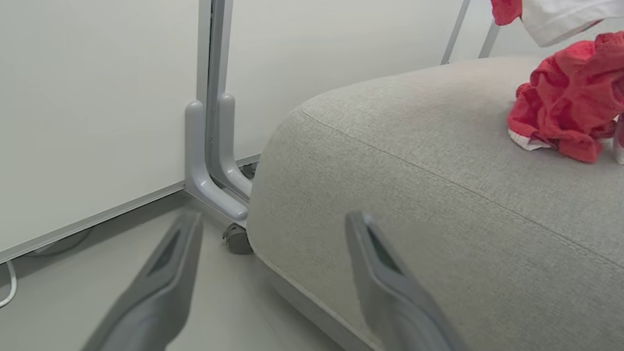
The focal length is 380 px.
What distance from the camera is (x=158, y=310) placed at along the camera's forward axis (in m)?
0.075

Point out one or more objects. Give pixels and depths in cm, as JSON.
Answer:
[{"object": "heaped garment", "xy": [581, 98], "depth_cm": 35.7}]

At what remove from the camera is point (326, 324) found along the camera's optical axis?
20.14 inches

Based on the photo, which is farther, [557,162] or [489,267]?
[557,162]

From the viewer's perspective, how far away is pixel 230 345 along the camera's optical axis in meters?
0.541

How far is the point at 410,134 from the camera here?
1.367ft

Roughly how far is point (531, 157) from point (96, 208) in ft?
2.027

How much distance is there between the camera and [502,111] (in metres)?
0.480

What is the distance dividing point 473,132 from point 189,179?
0.533 metres

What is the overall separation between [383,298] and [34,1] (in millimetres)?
539

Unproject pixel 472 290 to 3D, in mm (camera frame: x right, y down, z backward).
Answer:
(144, 104, -346)

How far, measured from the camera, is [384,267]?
75mm

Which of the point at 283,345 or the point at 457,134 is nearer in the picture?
the point at 457,134

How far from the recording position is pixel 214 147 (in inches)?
30.64

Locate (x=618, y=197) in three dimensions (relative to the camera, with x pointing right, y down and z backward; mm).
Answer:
(268, 20, -344)

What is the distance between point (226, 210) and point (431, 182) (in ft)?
1.457

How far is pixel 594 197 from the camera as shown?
1.121 ft
